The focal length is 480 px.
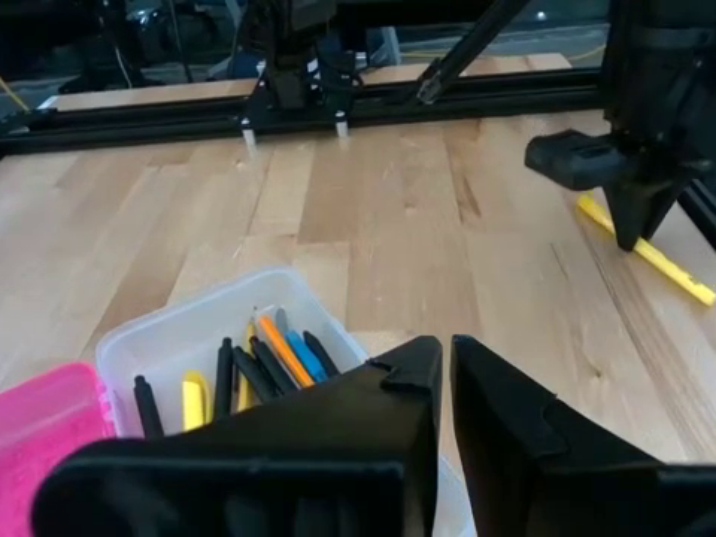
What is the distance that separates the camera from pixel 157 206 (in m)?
0.485

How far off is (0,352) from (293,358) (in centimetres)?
22.6

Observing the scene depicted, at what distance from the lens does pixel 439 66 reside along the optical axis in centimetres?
52.4

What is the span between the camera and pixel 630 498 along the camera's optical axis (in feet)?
0.122

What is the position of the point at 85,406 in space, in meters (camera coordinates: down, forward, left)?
(0.084, 0.301, 0.166)

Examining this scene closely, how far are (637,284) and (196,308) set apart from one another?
309 mm

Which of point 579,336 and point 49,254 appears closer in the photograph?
point 579,336

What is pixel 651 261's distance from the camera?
349mm

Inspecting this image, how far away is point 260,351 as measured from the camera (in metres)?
0.308

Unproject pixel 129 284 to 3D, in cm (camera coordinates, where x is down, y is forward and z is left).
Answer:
(1.3, 40.1, 18.5)

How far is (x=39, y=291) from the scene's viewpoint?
0.407m

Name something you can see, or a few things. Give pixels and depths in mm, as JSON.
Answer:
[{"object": "supply box", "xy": [187, 336], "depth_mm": 327}]

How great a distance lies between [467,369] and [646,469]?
4.9 cm

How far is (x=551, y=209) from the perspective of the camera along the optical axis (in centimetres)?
41.4

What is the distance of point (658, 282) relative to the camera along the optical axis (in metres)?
0.336

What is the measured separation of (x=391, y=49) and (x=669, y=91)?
0.591 m

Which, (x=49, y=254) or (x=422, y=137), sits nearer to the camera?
(x=49, y=254)

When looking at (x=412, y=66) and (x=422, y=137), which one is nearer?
(x=422, y=137)
